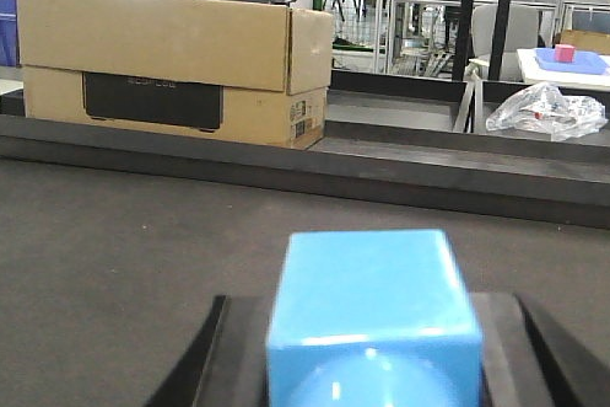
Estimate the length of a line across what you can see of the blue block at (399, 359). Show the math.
True size ≈ 2.9 cm
Edge pixels: (268, 361), (480, 359)
Apparent size = √((480 - 268)² + (361 - 359)²) = 212 px
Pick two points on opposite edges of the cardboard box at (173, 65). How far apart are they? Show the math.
True size ≈ 50.2 cm
Edge pixels: (21, 50), (329, 81)
Apparent size = √((329 - 21)² + (81 - 50)²) = 310 px
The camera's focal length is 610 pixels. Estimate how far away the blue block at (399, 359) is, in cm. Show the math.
Depth = focal length · true size / apparent size = 610 · 2.9 / 212 = 8.3 cm
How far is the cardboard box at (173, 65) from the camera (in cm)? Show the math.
Depth = focal length · true size / apparent size = 610 · 50.2 / 310 = 98.8 cm
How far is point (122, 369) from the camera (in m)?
0.592
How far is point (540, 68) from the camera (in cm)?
201.7
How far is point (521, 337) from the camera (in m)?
0.100
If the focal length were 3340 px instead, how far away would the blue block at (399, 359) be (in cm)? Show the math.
Depth = focal length · true size / apparent size = 3340 · 2.9 / 212 = 45.7 cm
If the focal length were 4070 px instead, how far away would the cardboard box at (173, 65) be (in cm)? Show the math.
Depth = focal length · true size / apparent size = 4070 · 50.2 / 310 = 659.1 cm
